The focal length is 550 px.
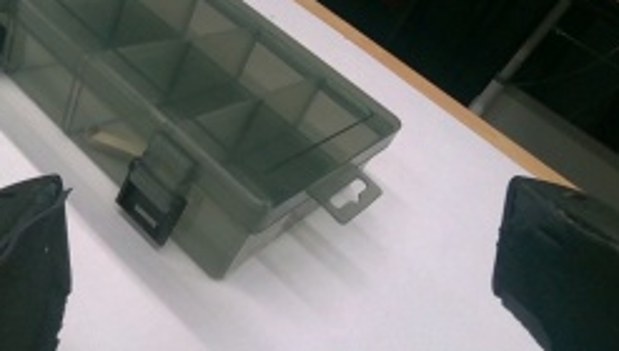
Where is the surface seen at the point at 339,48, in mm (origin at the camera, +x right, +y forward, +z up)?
(24, 467, 107)

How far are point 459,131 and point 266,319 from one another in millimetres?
292

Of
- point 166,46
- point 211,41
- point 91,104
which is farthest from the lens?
point 211,41

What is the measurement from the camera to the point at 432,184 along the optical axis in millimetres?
363

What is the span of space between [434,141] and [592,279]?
339 millimetres

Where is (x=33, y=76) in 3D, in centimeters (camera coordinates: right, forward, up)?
(-12.3, 22.9, 4.4)

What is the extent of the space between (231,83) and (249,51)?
66 mm

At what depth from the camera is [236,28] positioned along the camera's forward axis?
29.3cm

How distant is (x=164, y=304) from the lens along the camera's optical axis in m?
0.192

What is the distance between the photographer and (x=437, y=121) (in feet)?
1.466

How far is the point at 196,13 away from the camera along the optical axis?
33.0 centimetres

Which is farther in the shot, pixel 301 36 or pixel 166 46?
pixel 301 36

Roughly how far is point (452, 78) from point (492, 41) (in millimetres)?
177

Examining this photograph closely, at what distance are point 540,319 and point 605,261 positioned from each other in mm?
17

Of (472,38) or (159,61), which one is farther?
(472,38)

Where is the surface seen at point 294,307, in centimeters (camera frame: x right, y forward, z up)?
(-0.7, 22.4, -5.3)

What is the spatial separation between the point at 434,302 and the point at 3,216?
0.758ft

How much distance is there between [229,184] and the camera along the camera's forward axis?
18.8 cm

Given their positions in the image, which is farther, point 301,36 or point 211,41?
point 301,36

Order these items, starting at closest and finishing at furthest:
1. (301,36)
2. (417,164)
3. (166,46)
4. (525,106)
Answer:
(166,46)
(417,164)
(301,36)
(525,106)

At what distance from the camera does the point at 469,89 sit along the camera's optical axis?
1888 millimetres

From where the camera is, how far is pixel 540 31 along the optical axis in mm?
1643

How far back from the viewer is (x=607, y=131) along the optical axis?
1.835 meters
